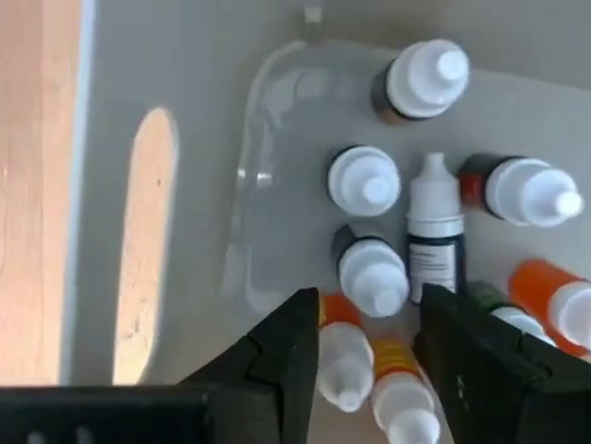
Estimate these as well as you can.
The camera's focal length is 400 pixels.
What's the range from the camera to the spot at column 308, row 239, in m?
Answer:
Approximately 0.136 m.
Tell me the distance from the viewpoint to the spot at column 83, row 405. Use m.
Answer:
Approximately 0.036 m.
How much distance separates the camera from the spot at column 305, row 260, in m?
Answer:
Approximately 0.137 m.
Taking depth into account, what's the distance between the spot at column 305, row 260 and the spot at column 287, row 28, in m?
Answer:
Approximately 0.074 m.
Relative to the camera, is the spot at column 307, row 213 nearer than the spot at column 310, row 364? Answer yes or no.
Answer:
No.
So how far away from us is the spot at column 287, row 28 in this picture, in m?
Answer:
Approximately 0.125 m.
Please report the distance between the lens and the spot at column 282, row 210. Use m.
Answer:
Approximately 0.134 m.
